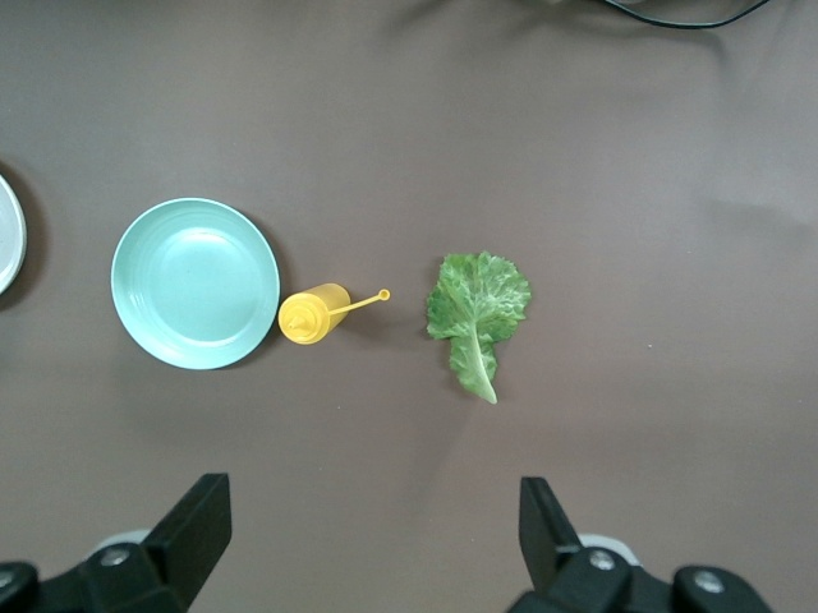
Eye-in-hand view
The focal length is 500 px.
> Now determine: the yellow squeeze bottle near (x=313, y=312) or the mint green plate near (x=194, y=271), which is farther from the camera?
the mint green plate
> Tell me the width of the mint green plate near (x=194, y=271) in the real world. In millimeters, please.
approx. 196 mm
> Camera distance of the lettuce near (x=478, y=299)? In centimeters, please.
approx. 57.0 cm
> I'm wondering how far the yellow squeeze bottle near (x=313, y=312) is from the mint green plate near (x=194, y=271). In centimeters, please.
approx. 22.8 cm
